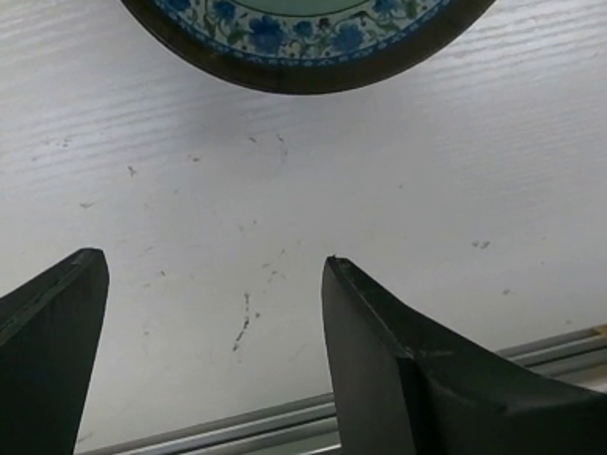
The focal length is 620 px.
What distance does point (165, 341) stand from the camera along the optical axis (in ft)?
1.012

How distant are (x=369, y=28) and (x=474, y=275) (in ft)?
0.522

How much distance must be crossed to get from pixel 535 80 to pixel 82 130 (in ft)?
0.616

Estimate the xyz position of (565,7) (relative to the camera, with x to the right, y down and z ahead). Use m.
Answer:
(0.102, -0.087, 0.248)

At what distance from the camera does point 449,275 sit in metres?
0.323

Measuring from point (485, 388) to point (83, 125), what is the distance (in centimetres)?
20.0

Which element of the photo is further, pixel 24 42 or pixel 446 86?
pixel 446 86

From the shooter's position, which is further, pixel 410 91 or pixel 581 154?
pixel 581 154

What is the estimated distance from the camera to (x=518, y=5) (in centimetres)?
24.3

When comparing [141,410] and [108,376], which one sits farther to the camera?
[141,410]

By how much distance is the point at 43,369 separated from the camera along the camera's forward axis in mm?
102

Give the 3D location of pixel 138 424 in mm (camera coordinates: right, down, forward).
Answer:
(-93, 111, 342)

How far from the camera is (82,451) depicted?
345mm

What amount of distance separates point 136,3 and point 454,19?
4.22 inches

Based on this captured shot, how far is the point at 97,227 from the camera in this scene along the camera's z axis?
261 mm

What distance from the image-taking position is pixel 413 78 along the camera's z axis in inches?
9.91

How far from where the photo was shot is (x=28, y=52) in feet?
0.690

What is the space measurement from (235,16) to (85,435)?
0.253 metres

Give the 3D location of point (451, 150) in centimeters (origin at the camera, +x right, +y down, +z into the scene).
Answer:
(6.4, -3.4, 27.7)

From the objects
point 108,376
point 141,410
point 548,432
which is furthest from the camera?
point 141,410

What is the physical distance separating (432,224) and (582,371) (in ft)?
0.549

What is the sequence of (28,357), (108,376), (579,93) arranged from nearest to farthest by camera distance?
1. (28,357)
2. (579,93)
3. (108,376)

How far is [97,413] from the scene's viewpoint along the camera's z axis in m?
0.330
